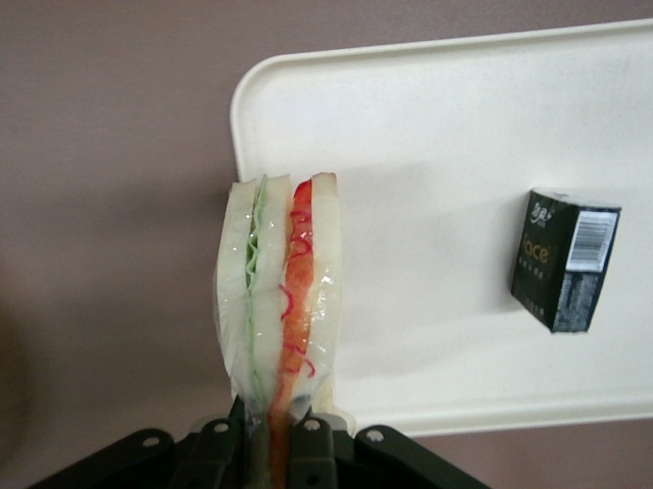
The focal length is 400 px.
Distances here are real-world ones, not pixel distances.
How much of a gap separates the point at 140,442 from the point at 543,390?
0.975ft

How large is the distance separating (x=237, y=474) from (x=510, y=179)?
230 millimetres

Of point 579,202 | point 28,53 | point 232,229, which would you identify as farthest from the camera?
point 28,53

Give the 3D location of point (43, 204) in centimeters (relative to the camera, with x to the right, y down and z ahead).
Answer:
(-18.8, -3.0, 25.8)

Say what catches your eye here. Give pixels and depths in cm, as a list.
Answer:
- sandwich [282,289]: 13.1 cm

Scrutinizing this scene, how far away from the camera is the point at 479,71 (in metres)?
0.23

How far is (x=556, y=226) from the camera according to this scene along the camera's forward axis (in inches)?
8.72

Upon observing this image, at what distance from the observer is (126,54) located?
23.3 centimetres

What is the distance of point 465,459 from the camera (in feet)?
1.06

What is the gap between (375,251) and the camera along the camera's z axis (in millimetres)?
268

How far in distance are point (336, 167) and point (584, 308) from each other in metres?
0.17

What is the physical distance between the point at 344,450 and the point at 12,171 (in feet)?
0.90

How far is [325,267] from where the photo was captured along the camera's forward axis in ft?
0.44

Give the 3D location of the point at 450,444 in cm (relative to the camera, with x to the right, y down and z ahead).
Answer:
(9.8, 15.8, 31.8)

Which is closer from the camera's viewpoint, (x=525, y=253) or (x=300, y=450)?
(x=300, y=450)

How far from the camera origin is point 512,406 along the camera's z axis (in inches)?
12.07

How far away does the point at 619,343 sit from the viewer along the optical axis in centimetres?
29.0

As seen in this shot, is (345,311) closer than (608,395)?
Yes
